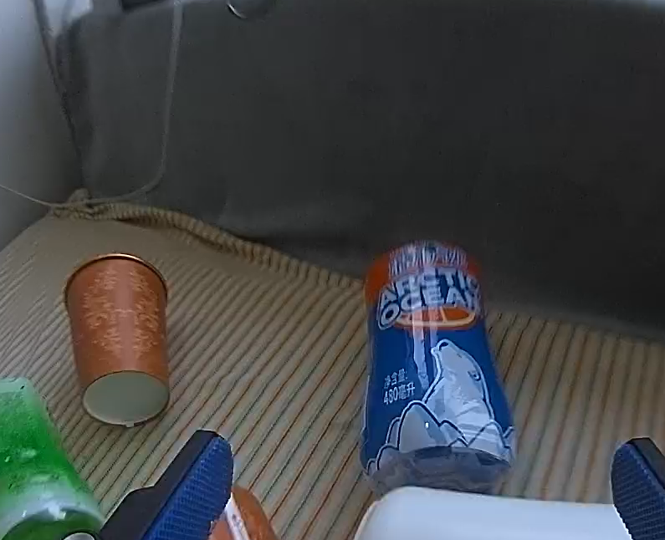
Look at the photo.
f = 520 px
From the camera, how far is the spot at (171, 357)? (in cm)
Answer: Somewhere near 31.7 cm.
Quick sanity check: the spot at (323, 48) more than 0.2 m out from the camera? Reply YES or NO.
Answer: YES.
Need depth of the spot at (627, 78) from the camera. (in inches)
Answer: 9.0 in, roughly.
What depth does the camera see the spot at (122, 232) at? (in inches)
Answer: I'd estimate 17.9 in.
